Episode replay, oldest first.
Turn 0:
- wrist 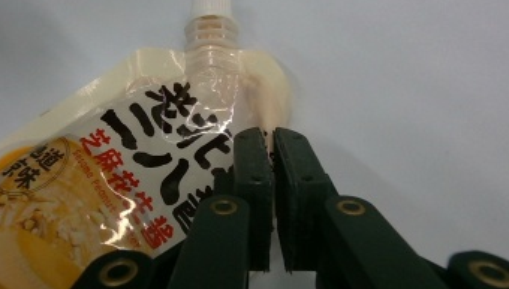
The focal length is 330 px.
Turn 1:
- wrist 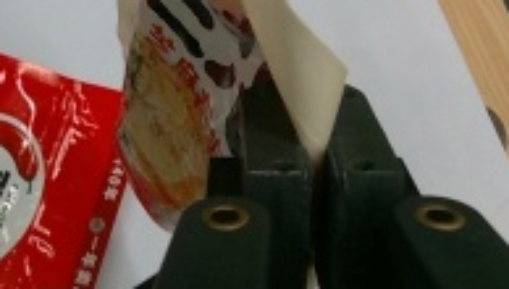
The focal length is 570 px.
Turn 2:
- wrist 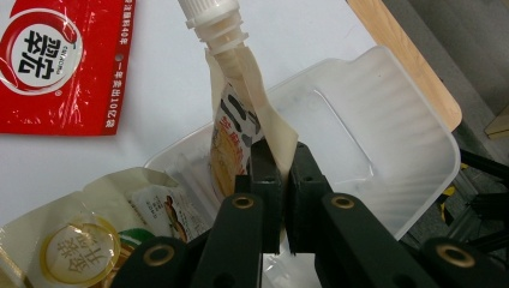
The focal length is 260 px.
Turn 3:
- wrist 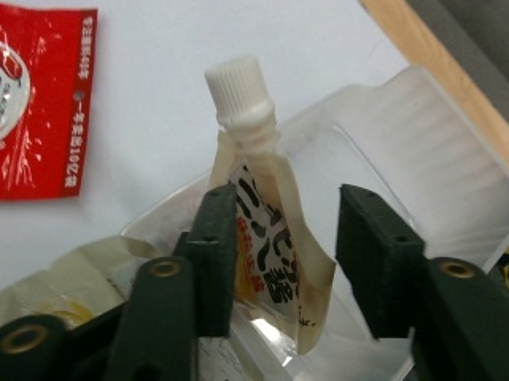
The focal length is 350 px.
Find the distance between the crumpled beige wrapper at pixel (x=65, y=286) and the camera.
I'd say 10.4 centimeters.

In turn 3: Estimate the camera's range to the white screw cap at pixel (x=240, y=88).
Roughly 8.3 centimeters from the viewpoint.

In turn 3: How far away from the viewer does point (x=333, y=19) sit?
Approximately 34.4 centimeters.

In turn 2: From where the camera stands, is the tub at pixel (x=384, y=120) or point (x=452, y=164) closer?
Point (x=452, y=164) is in front.

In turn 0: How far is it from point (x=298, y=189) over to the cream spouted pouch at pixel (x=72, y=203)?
Approximately 6.9 centimeters.

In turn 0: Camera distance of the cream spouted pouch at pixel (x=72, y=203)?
It's 9.6 centimeters away.

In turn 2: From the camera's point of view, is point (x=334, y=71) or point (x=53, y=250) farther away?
Point (x=334, y=71), by depth.

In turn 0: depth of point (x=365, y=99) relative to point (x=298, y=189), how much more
I'd say 5.8 centimeters.

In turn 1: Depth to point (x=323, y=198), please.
8.7 centimeters from the camera.

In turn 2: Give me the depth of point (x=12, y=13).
23.2 centimeters from the camera.

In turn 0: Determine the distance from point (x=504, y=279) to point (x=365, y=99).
Best guess: 8.5 centimeters.

